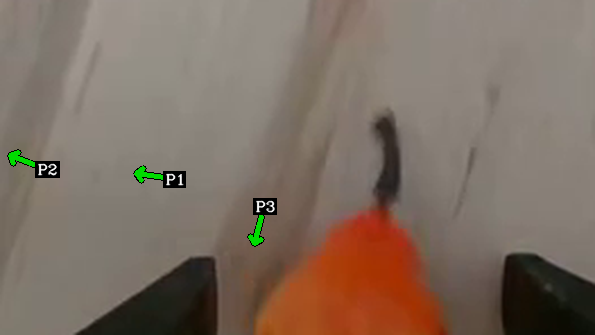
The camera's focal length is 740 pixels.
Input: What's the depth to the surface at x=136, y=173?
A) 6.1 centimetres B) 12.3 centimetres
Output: B
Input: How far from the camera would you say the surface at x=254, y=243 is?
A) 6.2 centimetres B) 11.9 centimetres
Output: B
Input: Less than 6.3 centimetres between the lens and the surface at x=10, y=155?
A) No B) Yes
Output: A
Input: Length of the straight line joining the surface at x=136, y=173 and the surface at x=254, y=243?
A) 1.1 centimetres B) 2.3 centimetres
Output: B
